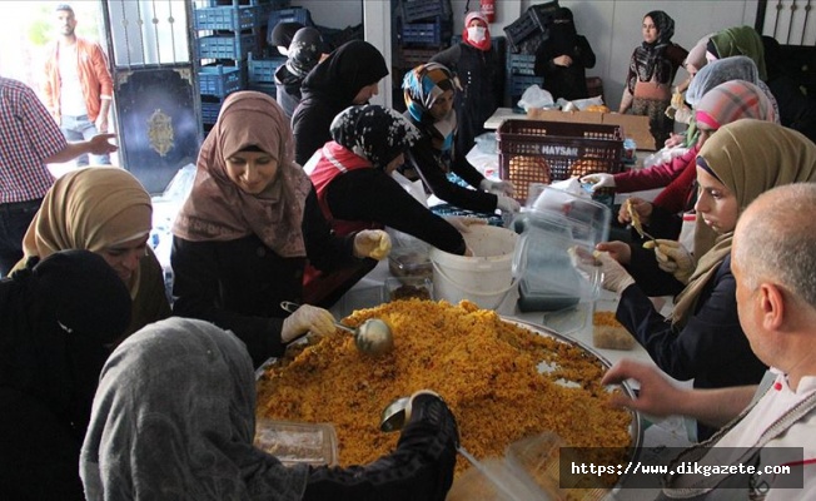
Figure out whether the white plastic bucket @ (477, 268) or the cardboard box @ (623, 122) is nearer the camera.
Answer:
Checking the cardboard box @ (623, 122) against the white plastic bucket @ (477, 268), the one with less depth is the white plastic bucket.
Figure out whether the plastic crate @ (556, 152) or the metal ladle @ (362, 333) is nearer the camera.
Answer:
Checking the metal ladle @ (362, 333) against the plastic crate @ (556, 152), the one with less depth is the metal ladle.
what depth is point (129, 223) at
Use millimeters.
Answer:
The estimated depth of point (129, 223) from the camera is 2818 mm.
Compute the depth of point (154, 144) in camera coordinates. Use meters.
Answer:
The camera is separated from point (154, 144) by 5.710 m.
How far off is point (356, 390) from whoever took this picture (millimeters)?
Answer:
Point (356, 390) is at a depth of 2691 mm.
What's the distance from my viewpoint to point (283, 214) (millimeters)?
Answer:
Relative to the camera, point (283, 214) sits at a depth of 3074 mm.
